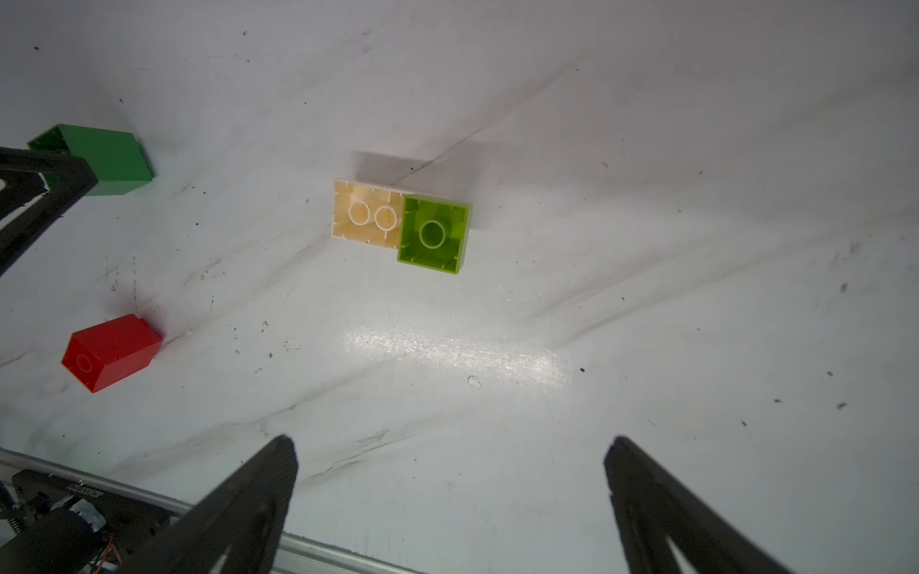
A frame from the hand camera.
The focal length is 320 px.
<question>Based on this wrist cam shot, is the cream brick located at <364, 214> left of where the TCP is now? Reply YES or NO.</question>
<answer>YES.</answer>
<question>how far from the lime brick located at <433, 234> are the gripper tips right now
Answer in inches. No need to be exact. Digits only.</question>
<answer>4</answer>
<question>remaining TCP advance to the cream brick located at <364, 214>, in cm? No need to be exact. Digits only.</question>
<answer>11</answer>
